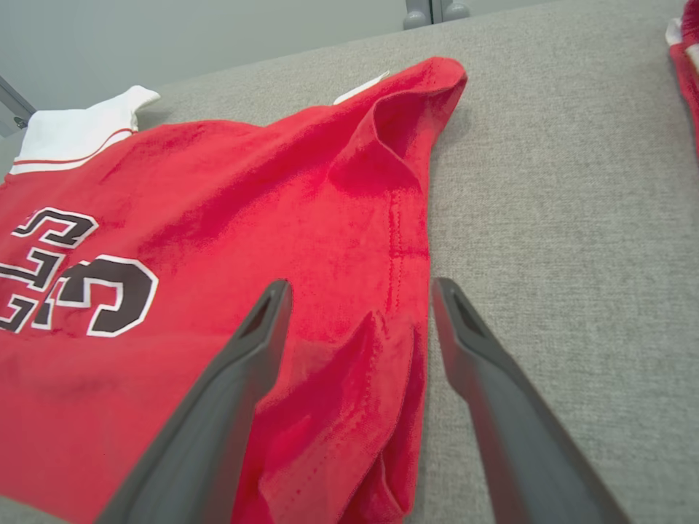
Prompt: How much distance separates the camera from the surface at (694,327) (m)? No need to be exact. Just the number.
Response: 0.12

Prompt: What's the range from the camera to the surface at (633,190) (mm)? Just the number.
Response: 147

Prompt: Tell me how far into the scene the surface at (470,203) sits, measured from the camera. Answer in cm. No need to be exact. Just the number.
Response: 17

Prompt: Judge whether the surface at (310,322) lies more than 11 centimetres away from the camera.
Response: yes

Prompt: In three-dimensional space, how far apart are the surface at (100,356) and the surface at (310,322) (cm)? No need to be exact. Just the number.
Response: 10

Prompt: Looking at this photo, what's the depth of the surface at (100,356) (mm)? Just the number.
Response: 157

